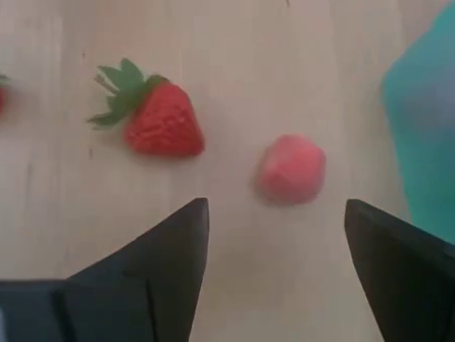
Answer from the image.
Is the pink fruit near column 291, row 172 small enough across to fit a 0.012m opening? Answer in JSON.
Answer: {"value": false}
Depth to the red strawberry near column 162, row 128, please. Measure in meters. Answer in JSON.
Answer: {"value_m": 0.132}
